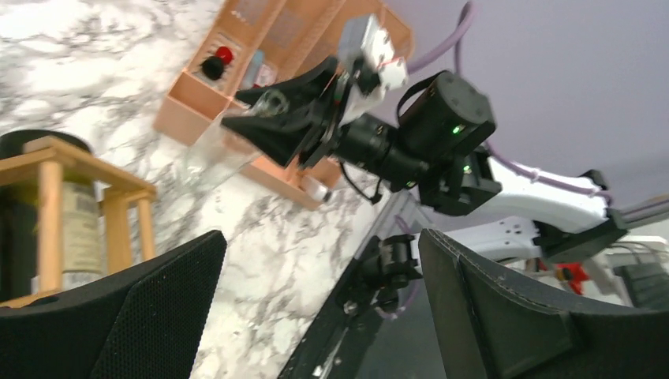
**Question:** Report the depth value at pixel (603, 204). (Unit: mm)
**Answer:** 422mm

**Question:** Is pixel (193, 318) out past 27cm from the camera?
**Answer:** no

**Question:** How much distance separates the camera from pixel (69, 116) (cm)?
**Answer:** 48.2cm

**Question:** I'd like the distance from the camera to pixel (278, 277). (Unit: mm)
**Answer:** 588mm

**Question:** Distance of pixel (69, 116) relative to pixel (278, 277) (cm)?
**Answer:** 39.4cm

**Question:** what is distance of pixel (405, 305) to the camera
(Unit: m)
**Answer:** 0.746m

